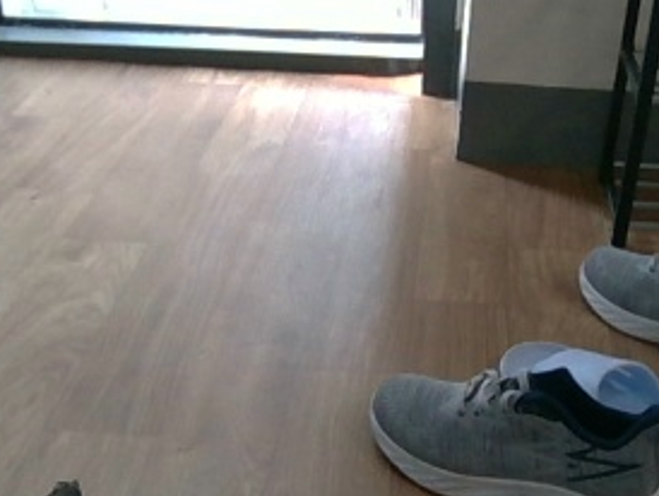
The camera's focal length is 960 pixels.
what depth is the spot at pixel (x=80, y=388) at 35.9 inches.
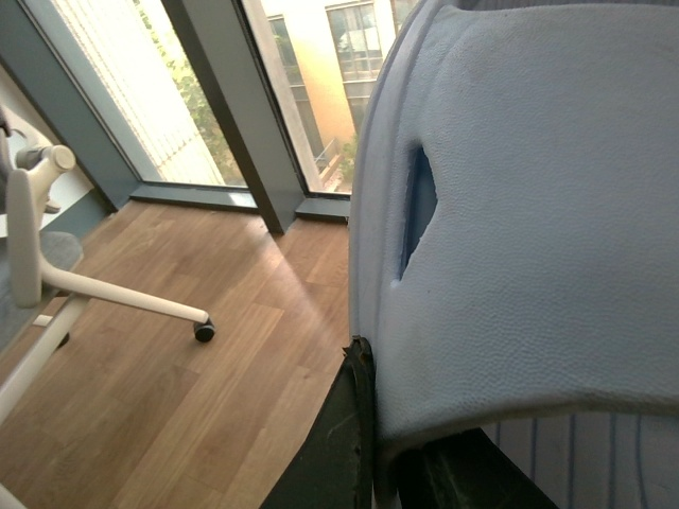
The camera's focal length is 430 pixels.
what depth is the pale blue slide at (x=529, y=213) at 2.5 inches.
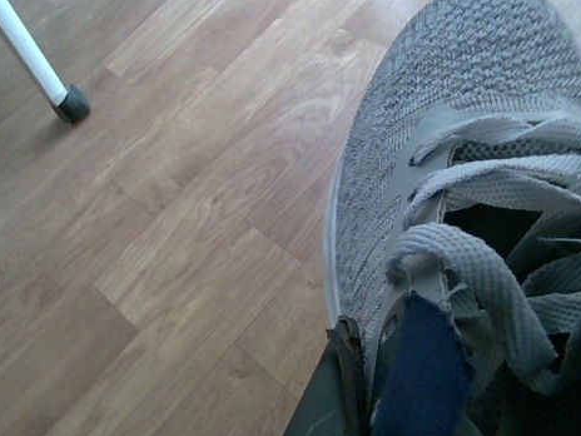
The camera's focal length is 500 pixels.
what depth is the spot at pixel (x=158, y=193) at 29.6 inches.
